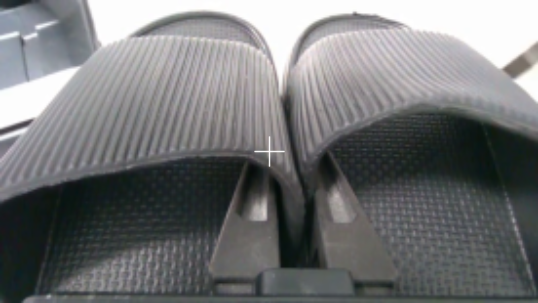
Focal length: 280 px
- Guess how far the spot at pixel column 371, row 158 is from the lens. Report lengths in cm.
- Approximately 13.1 cm
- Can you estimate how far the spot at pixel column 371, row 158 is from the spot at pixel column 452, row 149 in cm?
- Approximately 4.5 cm
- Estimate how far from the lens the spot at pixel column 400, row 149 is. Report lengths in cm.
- Approximately 13.9 cm
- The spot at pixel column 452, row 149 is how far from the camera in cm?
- Approximately 13.8 cm
